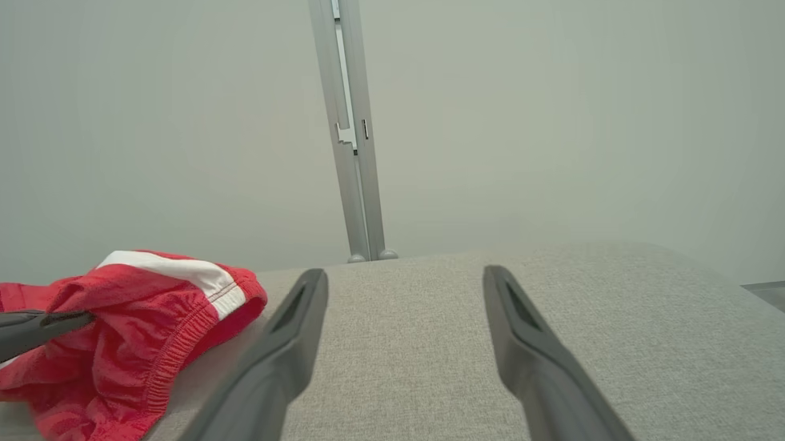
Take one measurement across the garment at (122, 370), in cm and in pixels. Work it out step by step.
Physical span ~ 11.6 cm
Endpoints: (95, 268), (140, 438)
Span in pixels = sqrt((140 - 95)**2 + (438 - 268)**2) = 176 px
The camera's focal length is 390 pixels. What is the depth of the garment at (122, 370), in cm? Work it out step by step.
Depth = focal length * physical span / span in pixels = 390 * 11.6 / 176 = 25.7 cm
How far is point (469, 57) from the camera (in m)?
0.67
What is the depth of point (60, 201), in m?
0.74
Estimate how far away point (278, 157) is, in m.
0.72
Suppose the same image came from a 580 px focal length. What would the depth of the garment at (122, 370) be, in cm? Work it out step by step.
Depth = focal length * physical span / span in pixels = 580 * 11.6 / 176 = 38.2 cm
